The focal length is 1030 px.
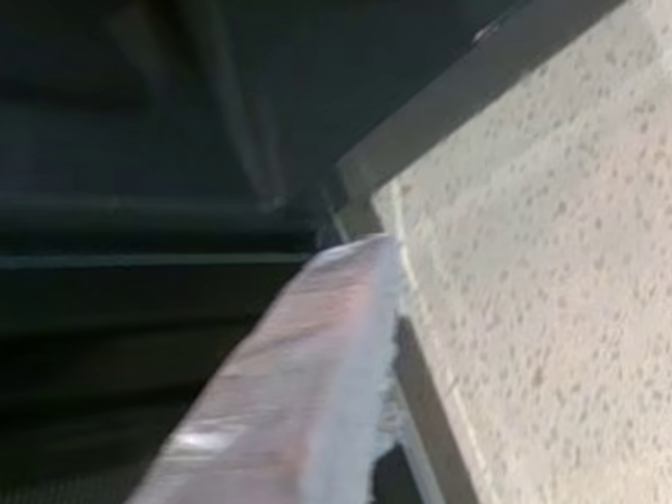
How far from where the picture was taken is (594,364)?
1.050 feet

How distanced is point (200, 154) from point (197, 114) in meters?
0.015

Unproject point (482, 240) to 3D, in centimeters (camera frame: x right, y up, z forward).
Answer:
(5.0, 0.4, 34.7)

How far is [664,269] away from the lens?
0.991 ft

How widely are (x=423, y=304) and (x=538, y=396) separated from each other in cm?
5.4

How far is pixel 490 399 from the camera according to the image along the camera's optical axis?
348mm

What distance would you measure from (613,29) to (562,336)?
0.320ft

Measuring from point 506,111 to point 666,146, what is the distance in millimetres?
60

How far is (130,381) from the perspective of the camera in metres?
0.324

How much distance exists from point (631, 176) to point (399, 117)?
0.076 m

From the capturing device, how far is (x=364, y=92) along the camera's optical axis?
339mm

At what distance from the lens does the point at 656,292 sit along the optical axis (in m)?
0.304

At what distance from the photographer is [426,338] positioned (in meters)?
0.365

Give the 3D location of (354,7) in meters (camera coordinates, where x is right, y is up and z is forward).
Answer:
(0.007, 0.077, 0.339)

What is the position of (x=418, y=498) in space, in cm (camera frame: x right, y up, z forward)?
(2.9, -8.8, 36.5)

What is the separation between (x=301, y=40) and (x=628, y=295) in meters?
0.136

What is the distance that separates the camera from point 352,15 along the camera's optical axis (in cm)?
34.0

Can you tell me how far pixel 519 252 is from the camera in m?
0.337
